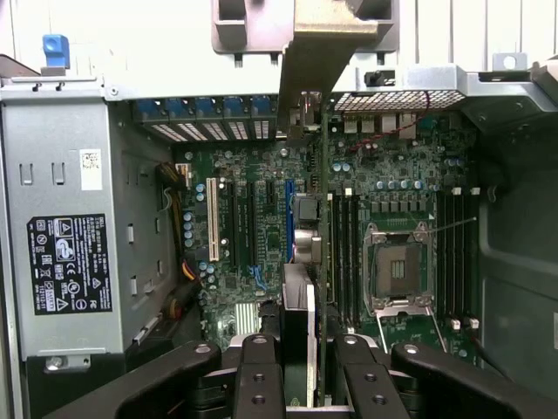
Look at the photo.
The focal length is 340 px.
the black label seen at column 70, row 264 vs the gpu seen at column 306, row 322 farther ... black label
the black label seen at column 70, row 264 measured width (centimetres) ... 5.0
range the gpu seen at column 306, row 322 to the motherboard seen at column 253, row 227 (centimetres) ... 25.4
the motherboard seen at column 253, row 227/the power supply seen at column 51, row 149 closer to camera ... power supply
